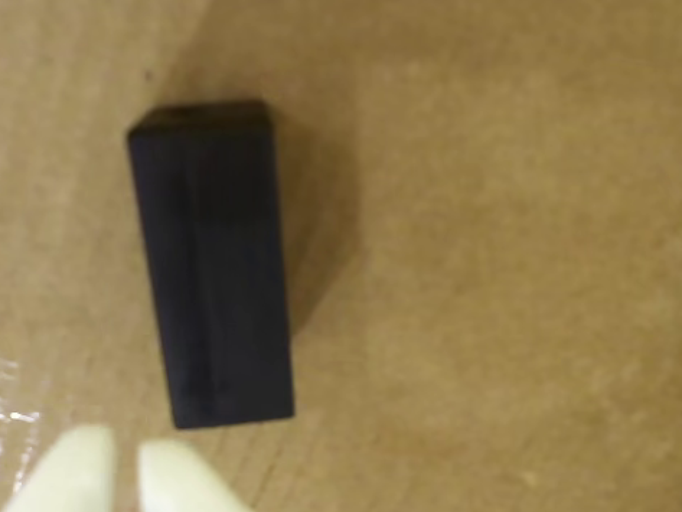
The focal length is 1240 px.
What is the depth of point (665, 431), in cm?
15.4
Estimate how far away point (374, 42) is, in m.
0.132
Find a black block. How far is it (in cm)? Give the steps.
Pixel: (202, 159)
Opposite edges: (197, 105), (229, 423)
Size in pixels = √((229 − 197)² + (423 − 105)²) = 320 px
Actual size ≈ 3.3 cm
Distance = focal length × actual size / size in pixels = 1240 × 3.3 / 320 = 12.8 cm
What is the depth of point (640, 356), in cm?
14.9
